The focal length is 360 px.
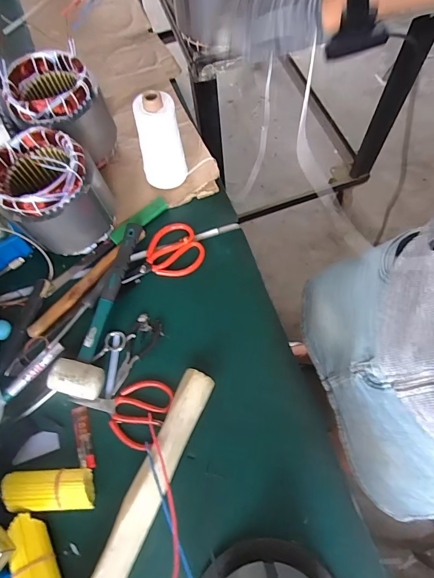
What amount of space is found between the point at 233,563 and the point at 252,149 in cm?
144.7

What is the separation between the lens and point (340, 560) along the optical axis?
0.461m

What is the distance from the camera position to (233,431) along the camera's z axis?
52.3 cm

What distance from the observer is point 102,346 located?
0.576 meters

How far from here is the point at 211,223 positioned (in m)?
0.661

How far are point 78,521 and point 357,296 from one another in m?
0.491

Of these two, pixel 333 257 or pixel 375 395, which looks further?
pixel 333 257

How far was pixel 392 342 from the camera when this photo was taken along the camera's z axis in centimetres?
38.1

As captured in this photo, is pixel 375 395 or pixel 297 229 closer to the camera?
pixel 375 395

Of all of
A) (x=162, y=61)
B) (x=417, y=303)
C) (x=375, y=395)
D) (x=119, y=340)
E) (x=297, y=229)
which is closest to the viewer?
(x=417, y=303)

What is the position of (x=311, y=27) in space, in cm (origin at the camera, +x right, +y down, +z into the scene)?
(10.3, -28.4, 38.9)

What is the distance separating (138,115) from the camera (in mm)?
564

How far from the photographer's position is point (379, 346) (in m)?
0.412

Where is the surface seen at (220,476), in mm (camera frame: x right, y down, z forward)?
(5, 257, 499)

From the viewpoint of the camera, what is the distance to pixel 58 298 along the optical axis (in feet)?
2.018

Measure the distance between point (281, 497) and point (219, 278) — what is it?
335mm

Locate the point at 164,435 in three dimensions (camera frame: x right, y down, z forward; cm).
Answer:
(-7.1, 19.9, 49.5)

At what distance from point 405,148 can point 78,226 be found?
59.31 inches

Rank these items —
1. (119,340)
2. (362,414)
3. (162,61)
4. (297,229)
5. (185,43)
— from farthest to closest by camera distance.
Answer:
(297,229) > (162,61) > (185,43) > (119,340) > (362,414)

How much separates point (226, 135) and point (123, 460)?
4.407 ft

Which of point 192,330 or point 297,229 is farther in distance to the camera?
point 297,229

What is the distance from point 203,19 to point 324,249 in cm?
95.8

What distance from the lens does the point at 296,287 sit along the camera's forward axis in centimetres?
137.2
